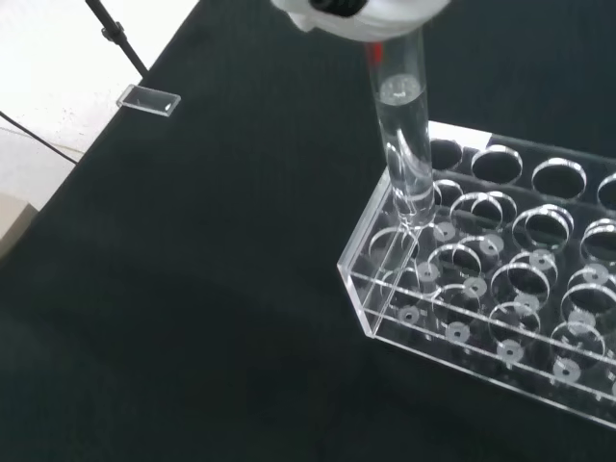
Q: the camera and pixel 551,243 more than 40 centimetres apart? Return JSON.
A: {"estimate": false}
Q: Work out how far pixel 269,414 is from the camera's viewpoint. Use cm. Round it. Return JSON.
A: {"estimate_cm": 28}
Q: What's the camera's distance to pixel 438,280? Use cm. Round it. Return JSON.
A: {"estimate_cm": 29}
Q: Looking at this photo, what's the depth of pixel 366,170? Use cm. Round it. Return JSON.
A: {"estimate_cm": 34}
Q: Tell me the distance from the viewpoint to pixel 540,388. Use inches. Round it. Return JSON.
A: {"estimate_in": 10}
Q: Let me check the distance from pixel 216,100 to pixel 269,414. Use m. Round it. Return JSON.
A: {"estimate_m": 0.22}
